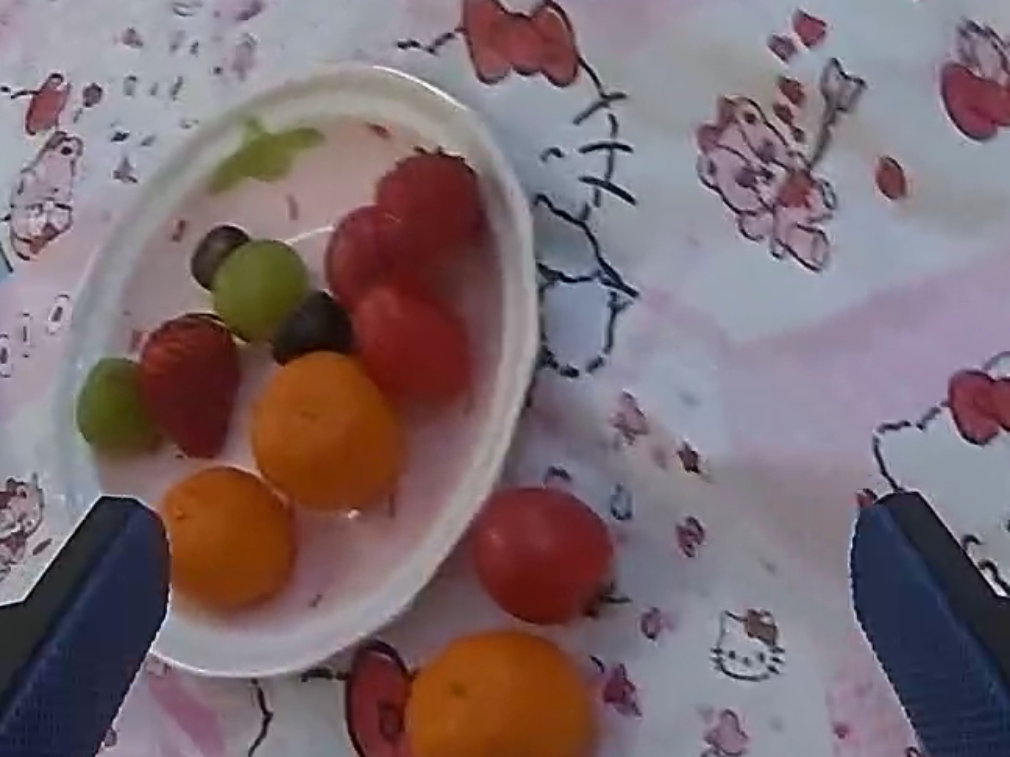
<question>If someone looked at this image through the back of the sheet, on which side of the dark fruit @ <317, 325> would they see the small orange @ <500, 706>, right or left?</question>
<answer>left</answer>
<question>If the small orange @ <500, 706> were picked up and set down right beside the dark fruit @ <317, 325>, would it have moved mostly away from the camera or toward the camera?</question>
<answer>away from the camera</answer>
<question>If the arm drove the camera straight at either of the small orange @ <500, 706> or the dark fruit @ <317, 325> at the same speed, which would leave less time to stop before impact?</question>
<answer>the small orange</answer>
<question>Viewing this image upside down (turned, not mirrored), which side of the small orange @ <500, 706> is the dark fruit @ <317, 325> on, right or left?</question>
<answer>right</answer>
